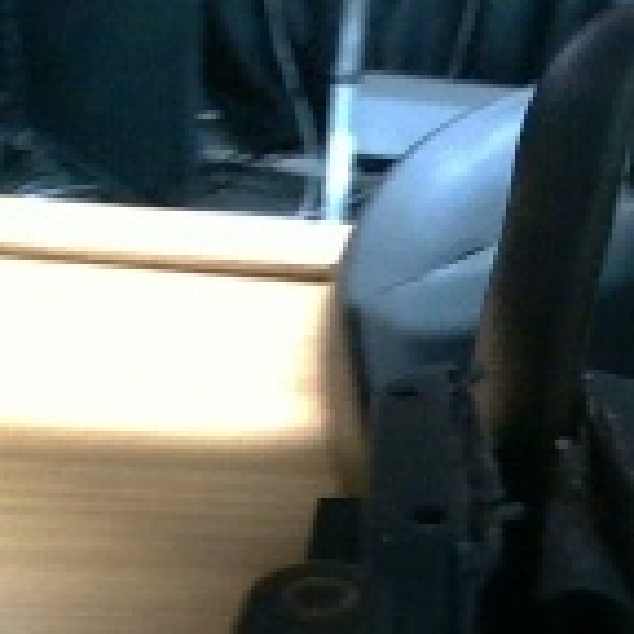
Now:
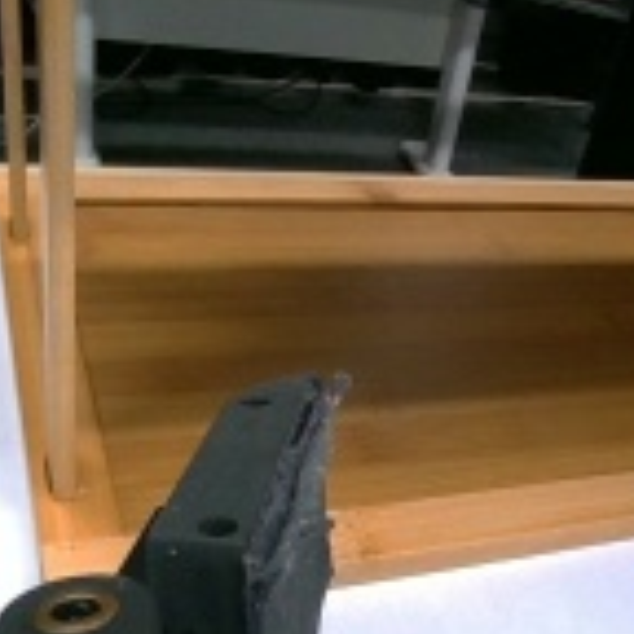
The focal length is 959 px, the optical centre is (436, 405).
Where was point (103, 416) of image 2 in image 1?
out of view
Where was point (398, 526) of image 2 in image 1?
out of view
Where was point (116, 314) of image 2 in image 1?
out of view
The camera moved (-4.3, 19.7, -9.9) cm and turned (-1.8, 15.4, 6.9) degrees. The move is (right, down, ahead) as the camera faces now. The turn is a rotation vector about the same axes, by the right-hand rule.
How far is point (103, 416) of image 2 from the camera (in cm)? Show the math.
Match in image 1: out of view, so can't triangulate
Estimated depth ≈ 27.8 cm
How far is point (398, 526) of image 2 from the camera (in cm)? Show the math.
Match in image 1: out of view, so can't triangulate
Estimated depth ≈ 26.3 cm
